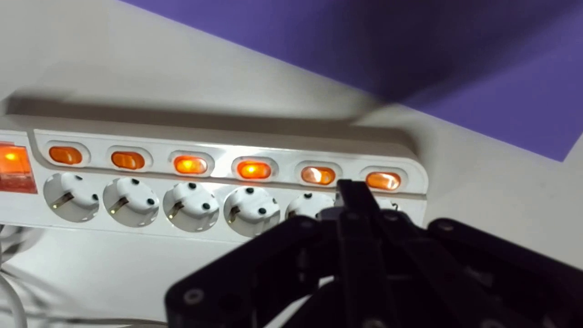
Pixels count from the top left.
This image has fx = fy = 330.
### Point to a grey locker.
There isn't a grey locker in this view.

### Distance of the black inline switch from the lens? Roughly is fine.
This image doesn't seem to have a black inline switch in it.

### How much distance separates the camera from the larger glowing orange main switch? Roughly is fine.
Its depth is about 219 mm.

